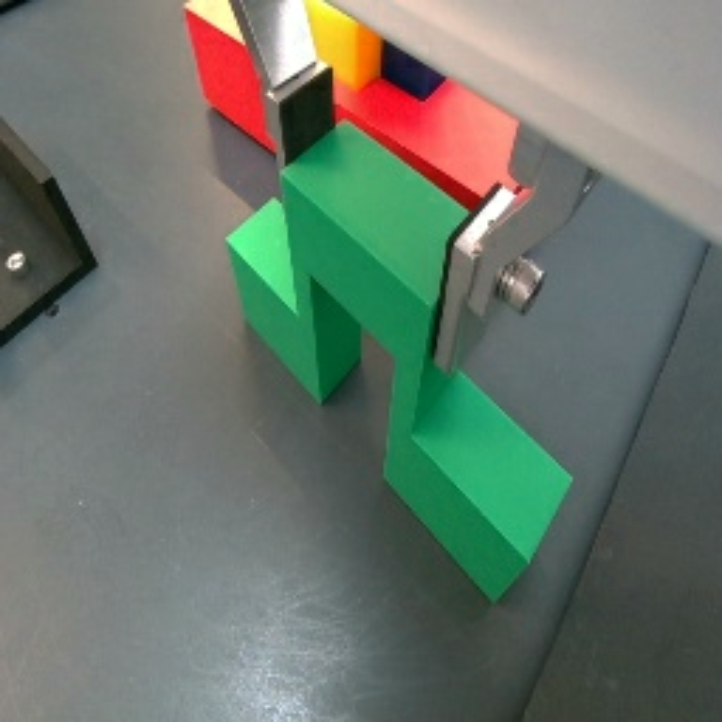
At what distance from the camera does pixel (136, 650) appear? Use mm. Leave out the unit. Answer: 171
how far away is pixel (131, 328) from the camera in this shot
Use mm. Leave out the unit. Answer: 237
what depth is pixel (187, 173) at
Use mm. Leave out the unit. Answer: 292
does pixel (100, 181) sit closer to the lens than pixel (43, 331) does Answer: nope
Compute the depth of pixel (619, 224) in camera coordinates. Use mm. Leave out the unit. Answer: 274
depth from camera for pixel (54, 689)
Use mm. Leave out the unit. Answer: 165
